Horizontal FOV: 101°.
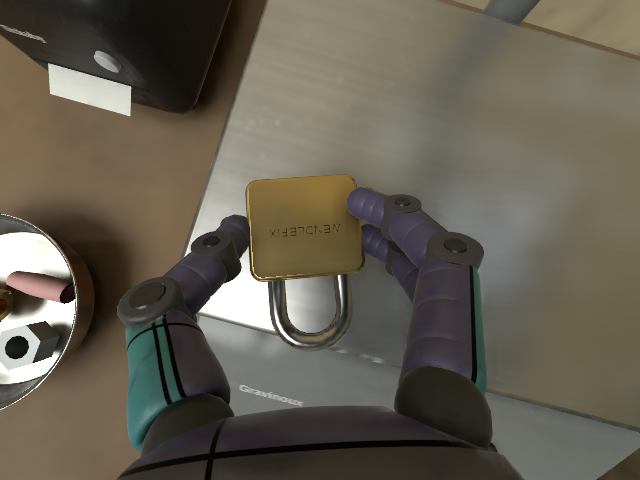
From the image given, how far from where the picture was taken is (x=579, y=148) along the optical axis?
164 mm

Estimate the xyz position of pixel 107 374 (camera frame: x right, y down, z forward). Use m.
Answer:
(-0.188, 0.119, 0.234)

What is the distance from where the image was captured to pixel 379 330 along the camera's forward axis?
0.146 m

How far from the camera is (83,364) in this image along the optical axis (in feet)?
0.767

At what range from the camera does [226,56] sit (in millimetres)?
271

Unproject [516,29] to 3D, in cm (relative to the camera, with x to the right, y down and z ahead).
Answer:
(12.6, -13.5, 17.0)

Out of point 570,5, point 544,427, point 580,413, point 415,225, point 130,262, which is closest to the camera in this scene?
point 415,225

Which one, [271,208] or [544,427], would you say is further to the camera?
[544,427]

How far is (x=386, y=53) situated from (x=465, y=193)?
0.099 metres

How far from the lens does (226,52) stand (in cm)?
27.1

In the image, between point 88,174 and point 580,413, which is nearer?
point 580,413

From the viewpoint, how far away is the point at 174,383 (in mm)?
44

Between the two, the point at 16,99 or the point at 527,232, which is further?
the point at 16,99

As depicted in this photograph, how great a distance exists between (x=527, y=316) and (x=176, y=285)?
179 millimetres

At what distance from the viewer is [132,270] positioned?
0.244 metres

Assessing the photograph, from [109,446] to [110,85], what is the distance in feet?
0.981

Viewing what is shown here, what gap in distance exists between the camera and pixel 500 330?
150 mm

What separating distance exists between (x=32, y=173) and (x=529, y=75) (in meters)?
0.413

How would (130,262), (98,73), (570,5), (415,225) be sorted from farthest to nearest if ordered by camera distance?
(570,5)
(130,262)
(98,73)
(415,225)

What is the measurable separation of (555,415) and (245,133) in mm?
257

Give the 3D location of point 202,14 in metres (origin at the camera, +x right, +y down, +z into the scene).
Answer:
(-0.095, -0.182, 0.213)

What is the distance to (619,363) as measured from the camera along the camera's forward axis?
0.495 ft

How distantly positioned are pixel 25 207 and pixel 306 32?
0.964 ft
